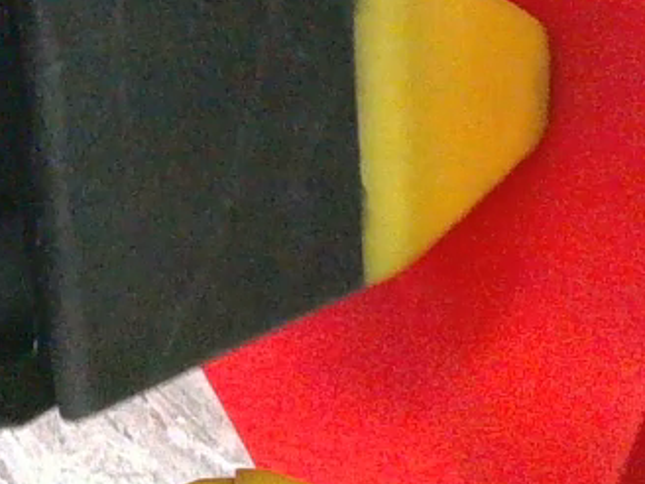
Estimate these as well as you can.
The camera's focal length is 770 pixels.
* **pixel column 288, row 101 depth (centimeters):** 7.3
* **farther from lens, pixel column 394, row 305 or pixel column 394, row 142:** pixel column 394, row 305
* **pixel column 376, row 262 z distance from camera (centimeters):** 7.9
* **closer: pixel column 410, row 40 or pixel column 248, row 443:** pixel column 410, row 40
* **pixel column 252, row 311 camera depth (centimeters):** 7.7
